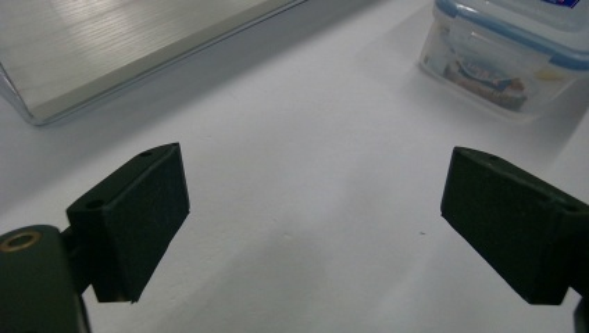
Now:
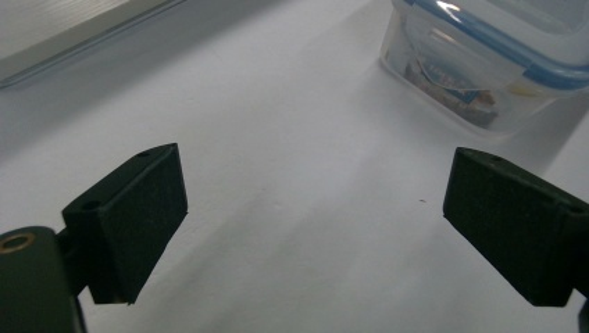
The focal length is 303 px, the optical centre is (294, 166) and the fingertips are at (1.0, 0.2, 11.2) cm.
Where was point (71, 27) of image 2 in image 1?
[108, 72]
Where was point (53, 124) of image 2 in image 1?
[86, 157]
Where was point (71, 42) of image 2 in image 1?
[107, 85]
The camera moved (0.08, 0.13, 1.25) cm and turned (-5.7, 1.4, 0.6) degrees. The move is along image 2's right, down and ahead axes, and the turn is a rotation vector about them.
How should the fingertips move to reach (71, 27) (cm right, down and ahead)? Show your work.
In image 1: (108, 72)
Lens distortion: small
Corrected for the turn = (108, 72) rotated by (5.7, -1.4, -0.6) degrees = (89, 38)
Parallax in x = 89 - 71 = 18 px
Pixels from centre = 89 - 294 = -205 px
Depth = (focal length * move right - pixels from centre * move ahead) / parallax = (303 * 0.08 - (-205) * 1.25) / 18 = (24.24 - (-256.25)) / 18 = 280.49 / 18 = 15.6 cm
Right of the camera ~ -11.6 cm
Down from the camera ~ -7.3 cm
From the fingertips = (right, down, depth) - fingertips = (-11.6, -7.3, 15.6) - (1.0, 0.2, 11.2) = (-12.6, -7.5, 4.4) cm
Between the fingers? no
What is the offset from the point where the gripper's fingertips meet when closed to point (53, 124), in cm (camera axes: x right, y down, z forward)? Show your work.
In image 1: (86, 157)
Lens distortion: small
Corrected for the turn = (86, 157) rotated by (5.7, -1.4, -0.6) degrees = (73, 128)
Parallax in x = 73 - 53 = 20 px
Pixels from centre = 73 - 294 = -221 px
Depth = (focal length * move right - pixels from centre * move ahead) / parallax = (303 * 0.08 - (-221) * 1.25) / 20 = (24.24 - (-276.25)) / 20 = 300.49 / 20 = 15.0 cm
Right of the camera ~ -12.1 cm
Down from the camera ~ -2.1 cm
From the fingertips = (right, down, depth) - fingertips = (-12.1, -2.1, 15.0) - (1.0, 0.2, 11.2) = (-13.1, -2.3, 3.8) cm
Between the fingers? no
